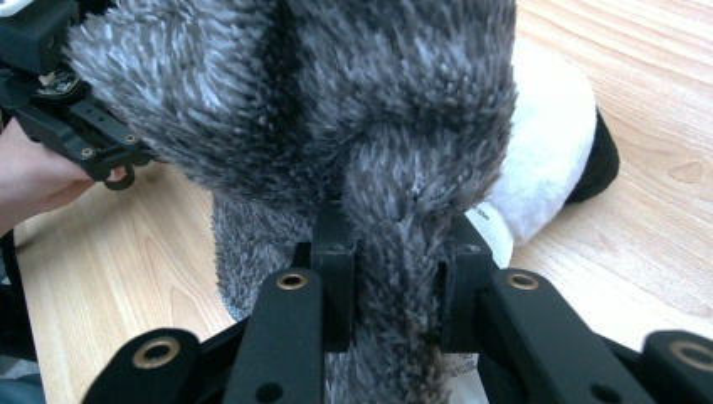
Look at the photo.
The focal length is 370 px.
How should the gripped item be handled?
Hold it gently but firmly, since it is soft and squashes easily, and lift it slowly.
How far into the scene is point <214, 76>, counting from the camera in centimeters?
about 7.3 centimeters
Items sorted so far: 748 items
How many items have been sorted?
748 items
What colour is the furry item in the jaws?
It is grey.
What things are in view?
A grey furry item held by black gripper jaws, a white and black plush item, a wood-grain surface, a person's hand and another black device are in view.
